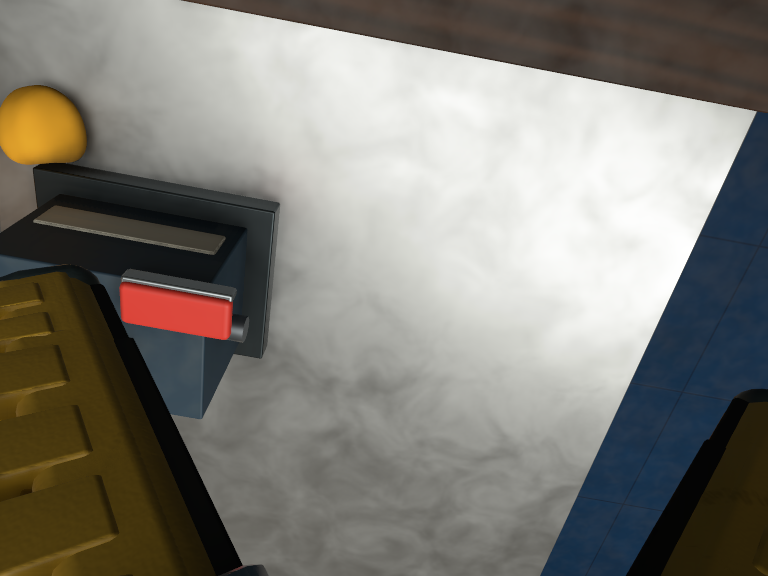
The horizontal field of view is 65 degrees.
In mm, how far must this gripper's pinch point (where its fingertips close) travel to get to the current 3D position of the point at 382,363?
450

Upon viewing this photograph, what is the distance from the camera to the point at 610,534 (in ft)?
5.705

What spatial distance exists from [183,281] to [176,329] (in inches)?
1.24

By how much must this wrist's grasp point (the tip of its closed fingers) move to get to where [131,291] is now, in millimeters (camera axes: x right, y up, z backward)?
(-160, 18, -257)

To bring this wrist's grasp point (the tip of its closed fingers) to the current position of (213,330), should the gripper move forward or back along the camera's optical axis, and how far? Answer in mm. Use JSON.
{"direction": "forward", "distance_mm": 267}

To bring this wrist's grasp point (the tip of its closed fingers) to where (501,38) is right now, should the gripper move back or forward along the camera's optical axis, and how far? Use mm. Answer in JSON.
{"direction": "forward", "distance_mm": 288}

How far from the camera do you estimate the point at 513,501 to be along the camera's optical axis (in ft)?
2.098

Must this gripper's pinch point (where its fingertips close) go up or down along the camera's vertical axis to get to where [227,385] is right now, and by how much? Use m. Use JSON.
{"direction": "down", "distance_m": 0.074}

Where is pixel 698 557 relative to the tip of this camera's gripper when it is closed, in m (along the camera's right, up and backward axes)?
(0.033, -0.012, 0.044)

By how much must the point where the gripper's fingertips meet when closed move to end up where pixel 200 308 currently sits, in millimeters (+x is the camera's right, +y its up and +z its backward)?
(-119, 8, -260)

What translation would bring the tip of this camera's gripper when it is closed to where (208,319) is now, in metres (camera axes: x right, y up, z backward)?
(-0.115, 0.001, -0.264)

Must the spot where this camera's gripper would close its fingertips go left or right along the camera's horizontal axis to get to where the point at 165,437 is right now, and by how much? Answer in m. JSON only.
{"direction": "left", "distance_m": 0.033}

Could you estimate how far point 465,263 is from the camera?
509 millimetres

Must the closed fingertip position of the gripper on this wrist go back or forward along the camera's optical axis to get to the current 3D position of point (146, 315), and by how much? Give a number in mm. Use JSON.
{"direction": "forward", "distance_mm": 265}

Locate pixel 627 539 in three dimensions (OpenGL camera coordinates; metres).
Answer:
(0.699, -0.722, -1.745)

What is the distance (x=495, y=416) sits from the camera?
1.922ft

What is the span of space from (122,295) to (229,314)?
2.61 inches

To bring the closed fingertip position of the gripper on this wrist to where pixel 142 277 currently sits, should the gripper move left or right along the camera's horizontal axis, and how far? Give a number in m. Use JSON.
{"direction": "left", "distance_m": 0.155}

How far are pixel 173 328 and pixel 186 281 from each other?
0.031 meters

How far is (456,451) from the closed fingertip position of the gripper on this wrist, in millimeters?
519
